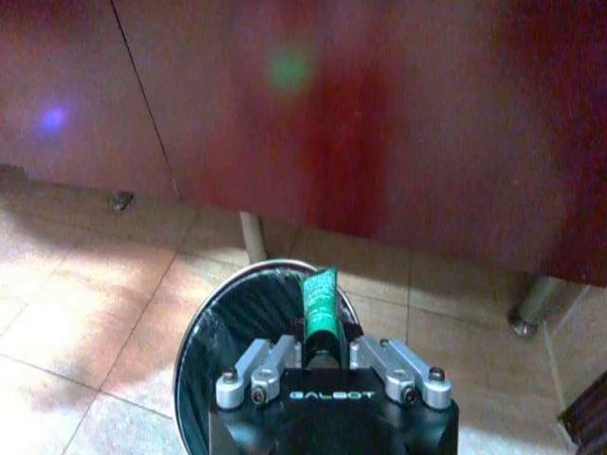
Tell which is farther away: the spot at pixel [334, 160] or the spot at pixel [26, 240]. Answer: the spot at pixel [26, 240]
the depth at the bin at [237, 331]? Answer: approximately 469 millimetres
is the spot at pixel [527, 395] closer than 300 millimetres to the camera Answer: no
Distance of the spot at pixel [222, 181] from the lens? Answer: approximately 586 millimetres
